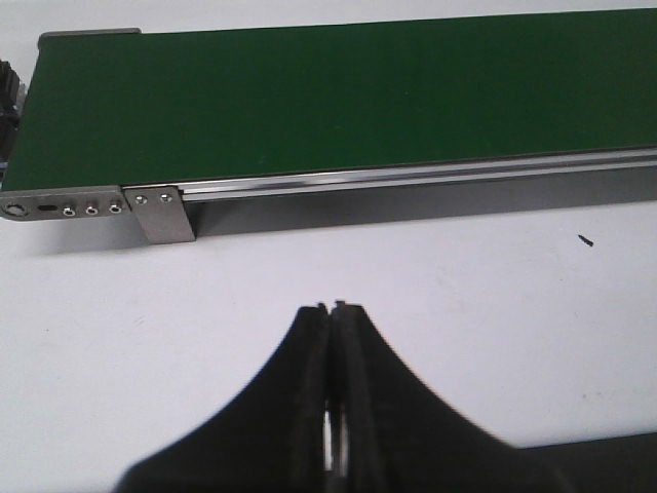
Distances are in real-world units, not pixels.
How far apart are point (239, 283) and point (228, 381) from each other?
6.9 centimetres

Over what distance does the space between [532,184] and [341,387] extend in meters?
0.374

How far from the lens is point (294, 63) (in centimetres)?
39.1

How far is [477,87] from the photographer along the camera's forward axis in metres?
0.383

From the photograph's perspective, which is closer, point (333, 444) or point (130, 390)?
point (333, 444)

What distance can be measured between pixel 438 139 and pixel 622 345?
190 millimetres

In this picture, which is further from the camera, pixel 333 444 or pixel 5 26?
pixel 5 26

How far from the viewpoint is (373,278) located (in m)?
0.371

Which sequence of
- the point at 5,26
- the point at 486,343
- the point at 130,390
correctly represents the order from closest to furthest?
the point at 130,390, the point at 486,343, the point at 5,26

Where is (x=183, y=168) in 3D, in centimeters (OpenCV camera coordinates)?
(-9.6, -3.6, 33.2)

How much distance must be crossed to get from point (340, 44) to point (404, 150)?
118mm

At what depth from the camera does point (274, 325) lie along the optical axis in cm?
35.0

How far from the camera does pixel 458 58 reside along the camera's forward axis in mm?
400

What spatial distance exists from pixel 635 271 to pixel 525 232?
8.3cm

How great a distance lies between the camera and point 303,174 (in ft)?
1.097

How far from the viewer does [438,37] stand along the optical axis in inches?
16.24

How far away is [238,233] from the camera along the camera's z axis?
0.388 m

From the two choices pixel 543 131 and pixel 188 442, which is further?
pixel 543 131

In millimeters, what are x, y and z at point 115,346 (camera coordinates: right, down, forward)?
(-143, 82, 338)

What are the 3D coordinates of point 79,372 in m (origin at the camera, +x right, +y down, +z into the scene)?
(-0.162, 0.096, 0.329)

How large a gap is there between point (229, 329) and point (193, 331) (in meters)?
0.024

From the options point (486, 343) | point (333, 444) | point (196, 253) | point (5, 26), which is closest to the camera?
point (333, 444)

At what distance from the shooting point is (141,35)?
40.1 centimetres
